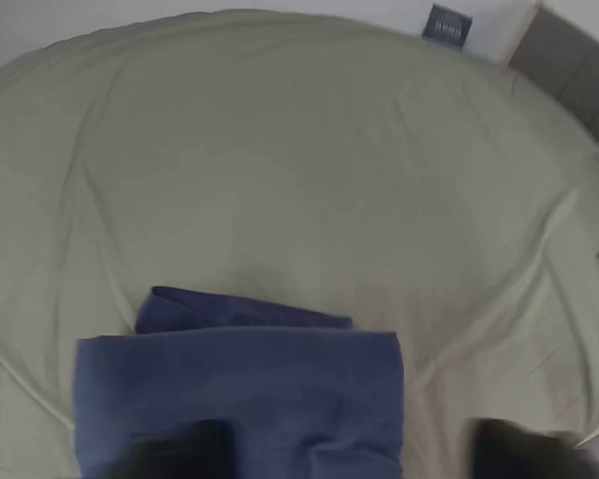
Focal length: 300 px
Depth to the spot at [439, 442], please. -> around 20.2 cm
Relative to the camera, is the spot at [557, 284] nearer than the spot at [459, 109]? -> yes
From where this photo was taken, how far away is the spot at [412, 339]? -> around 25.8 cm
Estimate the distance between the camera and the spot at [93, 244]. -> around 27.6 cm
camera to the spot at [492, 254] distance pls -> around 33.5 cm
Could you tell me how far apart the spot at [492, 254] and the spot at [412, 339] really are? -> around 17.9 cm
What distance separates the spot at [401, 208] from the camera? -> around 35.3 cm
